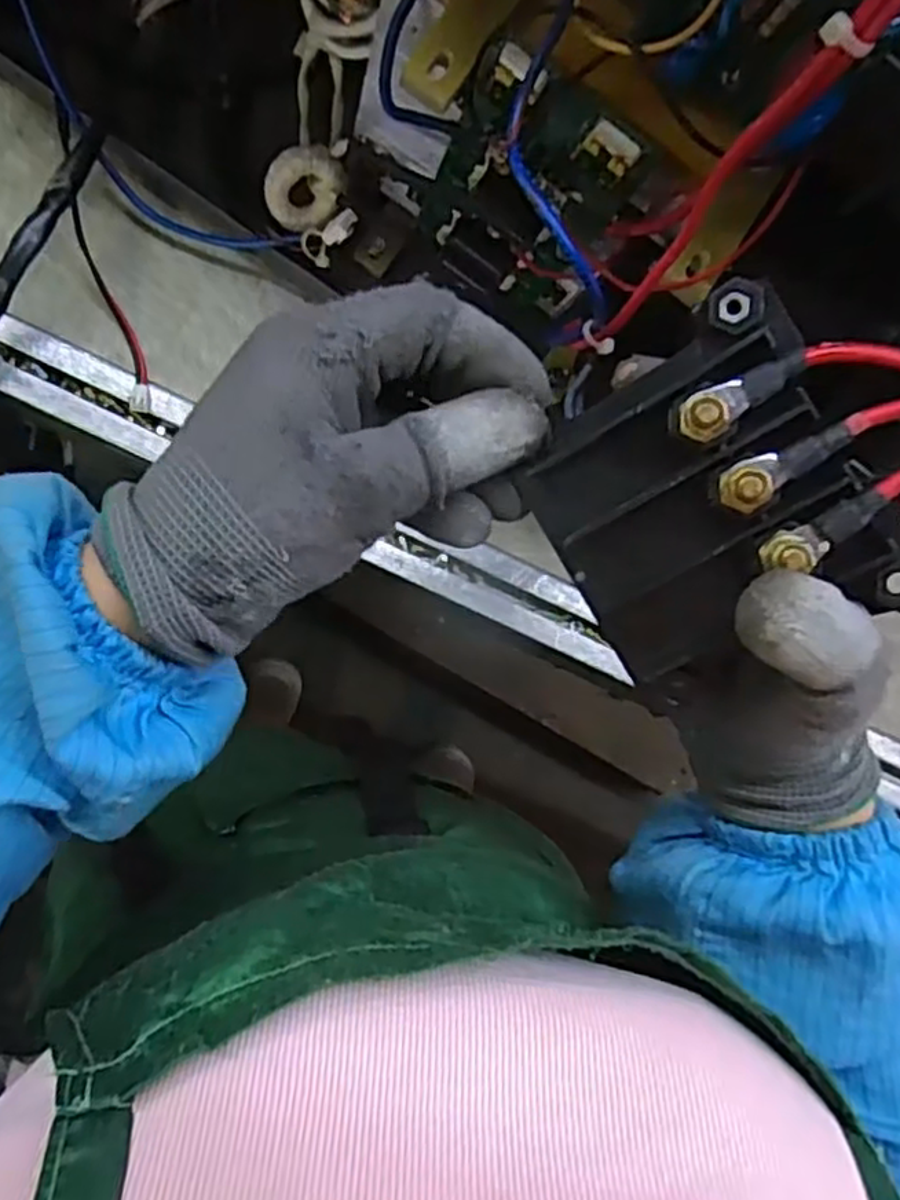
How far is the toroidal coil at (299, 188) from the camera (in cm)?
45.6
